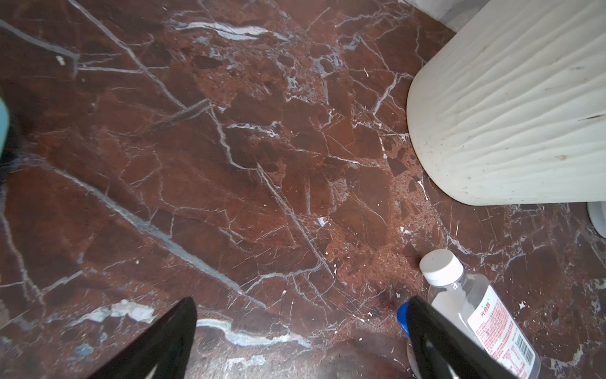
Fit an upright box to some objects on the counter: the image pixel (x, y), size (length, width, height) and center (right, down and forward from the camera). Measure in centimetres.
1. white plastic object: [440, 267]; [3.9, 2.2, 4.3]; [15.3, 8.3, 24.8] cm

